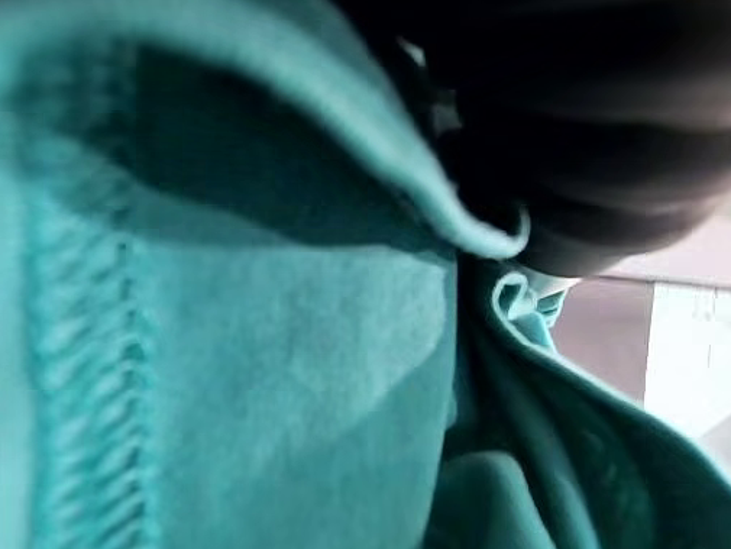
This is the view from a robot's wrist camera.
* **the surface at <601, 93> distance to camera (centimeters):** 6.3
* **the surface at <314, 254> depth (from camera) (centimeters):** 8.7
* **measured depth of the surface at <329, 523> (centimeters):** 6.3
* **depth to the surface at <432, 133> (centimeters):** 8.5
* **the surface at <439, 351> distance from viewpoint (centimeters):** 7.9
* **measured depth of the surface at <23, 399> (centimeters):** 5.9
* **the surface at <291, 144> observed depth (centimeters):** 7.1
